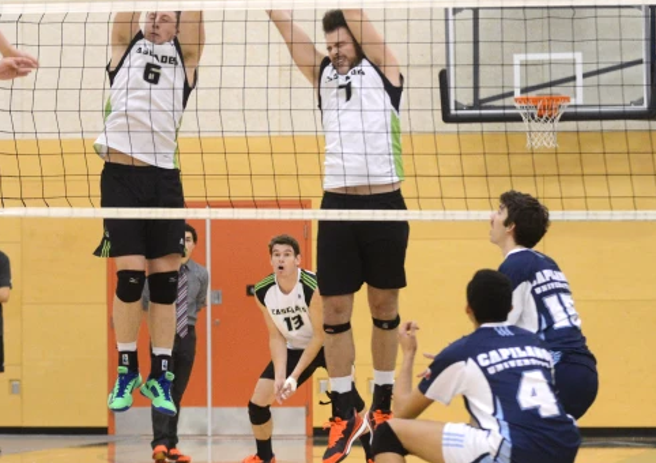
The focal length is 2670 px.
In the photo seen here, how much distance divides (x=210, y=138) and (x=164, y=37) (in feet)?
46.4

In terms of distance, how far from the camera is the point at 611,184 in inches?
1118

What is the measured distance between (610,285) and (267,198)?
3.81m

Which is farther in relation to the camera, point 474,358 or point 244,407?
point 244,407

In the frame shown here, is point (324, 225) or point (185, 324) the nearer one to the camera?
point (324, 225)

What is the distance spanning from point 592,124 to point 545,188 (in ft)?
2.81

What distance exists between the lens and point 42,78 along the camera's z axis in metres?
29.5

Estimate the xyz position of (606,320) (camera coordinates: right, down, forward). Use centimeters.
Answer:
(296, 95, 2854)

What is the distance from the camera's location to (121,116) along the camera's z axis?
51.4ft

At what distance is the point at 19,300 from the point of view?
97.7ft

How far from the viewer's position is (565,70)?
27.3m

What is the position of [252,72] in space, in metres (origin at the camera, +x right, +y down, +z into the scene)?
(-0.84, -1.76, 29.74)

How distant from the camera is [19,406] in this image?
2988cm

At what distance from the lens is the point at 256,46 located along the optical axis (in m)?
29.8

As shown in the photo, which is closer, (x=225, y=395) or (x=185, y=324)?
(x=185, y=324)

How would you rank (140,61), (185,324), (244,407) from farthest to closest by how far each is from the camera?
(244,407) → (185,324) → (140,61)

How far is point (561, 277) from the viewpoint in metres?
12.5

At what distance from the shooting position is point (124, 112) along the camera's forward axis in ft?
51.3

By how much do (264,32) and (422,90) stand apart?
1.92m

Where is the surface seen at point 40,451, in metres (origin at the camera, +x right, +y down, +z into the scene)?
(-2.75, 2.10, 25.55)

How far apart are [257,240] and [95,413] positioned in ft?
8.67

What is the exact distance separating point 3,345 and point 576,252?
619cm

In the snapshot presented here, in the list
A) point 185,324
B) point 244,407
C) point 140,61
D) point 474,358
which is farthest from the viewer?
point 244,407
